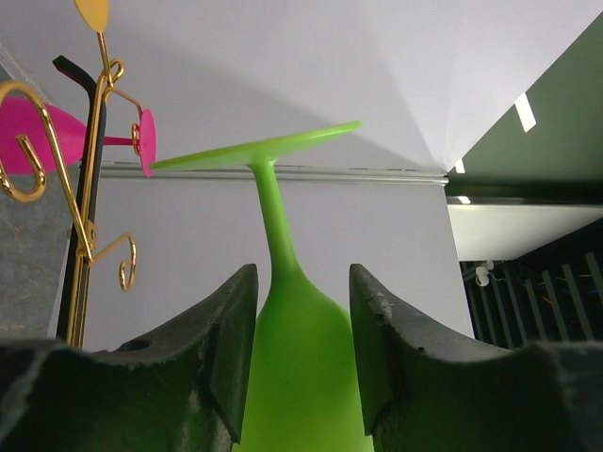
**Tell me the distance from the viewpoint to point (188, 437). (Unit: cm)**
I'd estimate 7.0 centimeters.

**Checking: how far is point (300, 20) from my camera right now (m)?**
It's roughly 0.549 meters from the lens.

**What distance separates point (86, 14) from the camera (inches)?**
Close to 8.7 inches.

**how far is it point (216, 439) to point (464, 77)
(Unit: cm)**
They're about 75.2 centimeters apart.

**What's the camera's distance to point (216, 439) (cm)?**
The depth is 8.7 centimeters.

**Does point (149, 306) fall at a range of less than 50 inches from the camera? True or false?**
true

